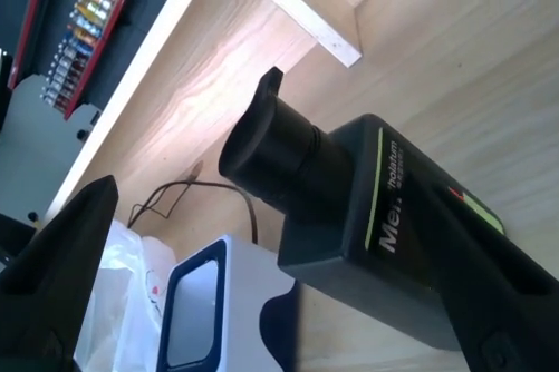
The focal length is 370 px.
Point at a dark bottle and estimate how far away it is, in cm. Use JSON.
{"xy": [330, 177], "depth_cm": 11.5}
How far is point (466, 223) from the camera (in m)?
0.09
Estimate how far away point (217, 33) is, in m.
0.46
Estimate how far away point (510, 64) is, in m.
0.21
